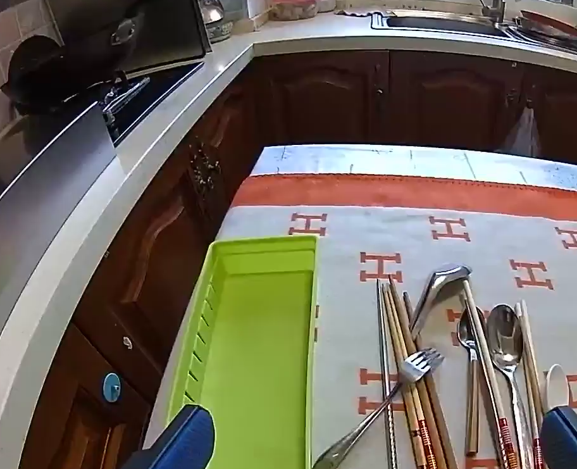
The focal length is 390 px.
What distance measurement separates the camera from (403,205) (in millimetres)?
499

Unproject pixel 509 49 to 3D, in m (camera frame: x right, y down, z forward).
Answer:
(0.532, -0.514, 0.815)

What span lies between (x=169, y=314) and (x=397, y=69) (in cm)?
79.6

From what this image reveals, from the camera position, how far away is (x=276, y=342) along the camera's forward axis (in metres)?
0.365

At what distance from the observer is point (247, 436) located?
11.69 inches

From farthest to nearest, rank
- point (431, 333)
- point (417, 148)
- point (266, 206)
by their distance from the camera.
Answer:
1. point (417, 148)
2. point (266, 206)
3. point (431, 333)

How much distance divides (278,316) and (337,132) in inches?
31.43

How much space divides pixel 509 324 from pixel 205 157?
2.035ft

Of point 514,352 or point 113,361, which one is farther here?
point 113,361

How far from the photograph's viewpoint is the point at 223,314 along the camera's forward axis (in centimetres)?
40.2

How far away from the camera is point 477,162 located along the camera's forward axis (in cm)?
56.9

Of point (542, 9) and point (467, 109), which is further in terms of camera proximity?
point (542, 9)

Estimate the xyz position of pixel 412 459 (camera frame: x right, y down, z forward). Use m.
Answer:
(0.093, 0.177, 0.259)

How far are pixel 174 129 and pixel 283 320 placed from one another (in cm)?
37.4

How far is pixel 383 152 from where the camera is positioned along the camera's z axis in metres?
0.616

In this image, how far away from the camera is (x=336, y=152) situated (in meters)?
0.634

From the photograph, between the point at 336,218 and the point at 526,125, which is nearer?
the point at 336,218

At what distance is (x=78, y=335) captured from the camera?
0.390 meters

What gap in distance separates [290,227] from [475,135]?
782mm

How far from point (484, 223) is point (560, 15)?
4.420ft

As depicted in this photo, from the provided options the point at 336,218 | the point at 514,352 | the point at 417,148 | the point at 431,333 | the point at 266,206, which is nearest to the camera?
the point at 514,352

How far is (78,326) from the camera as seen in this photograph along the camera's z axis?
39.3cm

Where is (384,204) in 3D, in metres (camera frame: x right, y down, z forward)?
(0.126, -0.041, 0.504)
